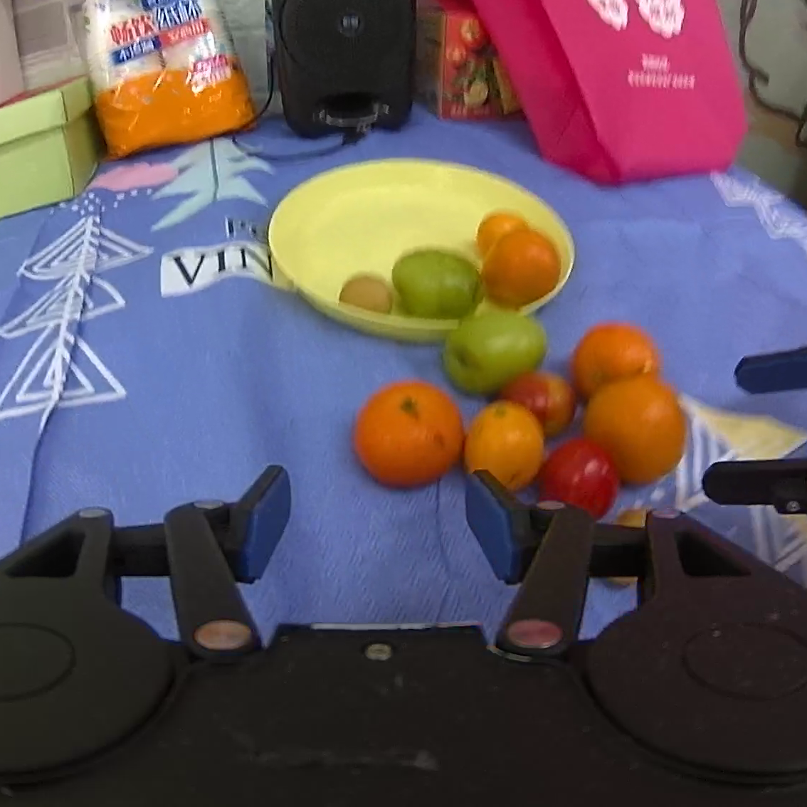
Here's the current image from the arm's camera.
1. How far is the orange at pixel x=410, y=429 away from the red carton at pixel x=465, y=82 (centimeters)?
40.9 cm
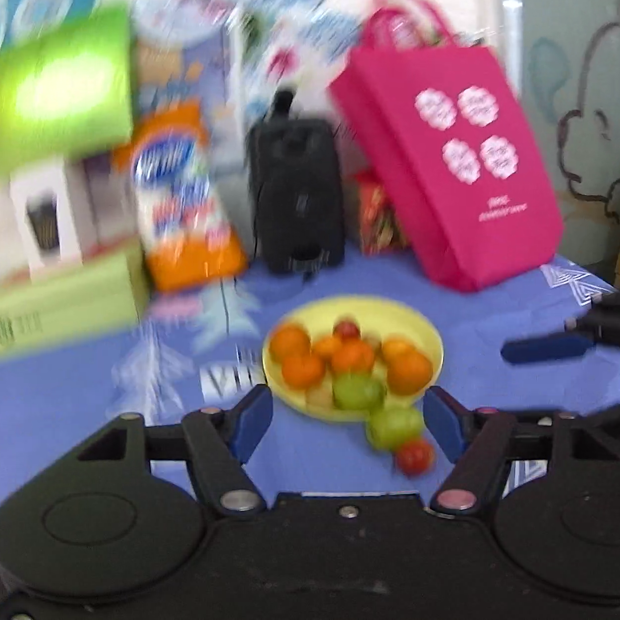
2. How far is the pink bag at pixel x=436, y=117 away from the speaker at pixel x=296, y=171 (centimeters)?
23.6 cm
